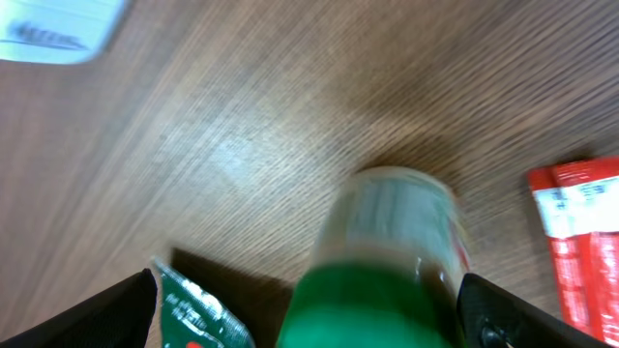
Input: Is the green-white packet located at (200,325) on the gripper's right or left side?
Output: That's left.
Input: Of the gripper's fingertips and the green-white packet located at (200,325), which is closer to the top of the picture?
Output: The gripper's fingertips are nearer the top of the picture than the green-white packet located at (200,325).
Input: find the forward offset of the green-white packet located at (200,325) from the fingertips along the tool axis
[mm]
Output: 92 millimetres ahead.
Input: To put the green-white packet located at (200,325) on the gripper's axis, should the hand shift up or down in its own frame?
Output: Move down.
